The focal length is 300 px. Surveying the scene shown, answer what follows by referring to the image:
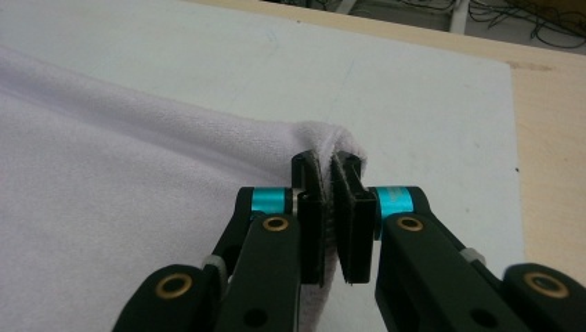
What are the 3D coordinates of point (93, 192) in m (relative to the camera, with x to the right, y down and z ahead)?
(-0.117, 0.015, 0.175)

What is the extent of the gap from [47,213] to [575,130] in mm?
370

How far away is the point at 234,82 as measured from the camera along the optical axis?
0.240 meters

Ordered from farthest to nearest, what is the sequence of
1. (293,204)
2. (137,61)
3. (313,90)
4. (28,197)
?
(137,61) → (313,90) → (28,197) → (293,204)

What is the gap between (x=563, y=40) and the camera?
1415 millimetres

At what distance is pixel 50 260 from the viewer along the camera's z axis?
0.150 m

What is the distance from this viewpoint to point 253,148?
0.140 meters

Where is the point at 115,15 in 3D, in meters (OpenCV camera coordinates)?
(-0.189, -0.162, 0.319)

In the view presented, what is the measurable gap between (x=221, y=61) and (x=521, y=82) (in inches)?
10.70

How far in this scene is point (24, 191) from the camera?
0.176m

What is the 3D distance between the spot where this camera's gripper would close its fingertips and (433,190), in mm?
98

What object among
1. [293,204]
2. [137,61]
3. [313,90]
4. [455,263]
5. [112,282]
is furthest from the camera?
[137,61]

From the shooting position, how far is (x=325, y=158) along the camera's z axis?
0.102 m

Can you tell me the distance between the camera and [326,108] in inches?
8.68

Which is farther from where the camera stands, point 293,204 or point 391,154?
point 391,154

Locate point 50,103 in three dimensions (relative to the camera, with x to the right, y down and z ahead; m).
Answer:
(-0.176, -0.046, 0.216)

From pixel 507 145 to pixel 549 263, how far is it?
0.246 feet

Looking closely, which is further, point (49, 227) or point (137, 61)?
point (137, 61)

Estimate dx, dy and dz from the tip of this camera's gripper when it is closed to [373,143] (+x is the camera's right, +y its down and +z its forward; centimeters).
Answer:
(4.5, -2.4, 8.7)

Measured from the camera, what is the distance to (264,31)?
0.955 feet

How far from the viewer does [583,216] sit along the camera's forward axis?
7.32 inches

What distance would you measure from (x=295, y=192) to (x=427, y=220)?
0.113 feet

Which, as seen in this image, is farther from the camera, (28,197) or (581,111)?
(581,111)

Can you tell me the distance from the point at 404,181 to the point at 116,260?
0.163 meters

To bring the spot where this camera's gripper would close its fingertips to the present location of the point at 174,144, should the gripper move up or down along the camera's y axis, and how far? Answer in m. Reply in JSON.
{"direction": "up", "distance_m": 0.021}

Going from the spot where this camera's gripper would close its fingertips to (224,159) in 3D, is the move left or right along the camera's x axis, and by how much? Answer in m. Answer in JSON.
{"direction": "left", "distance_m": 0.046}

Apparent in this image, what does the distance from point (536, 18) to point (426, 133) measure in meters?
1.930
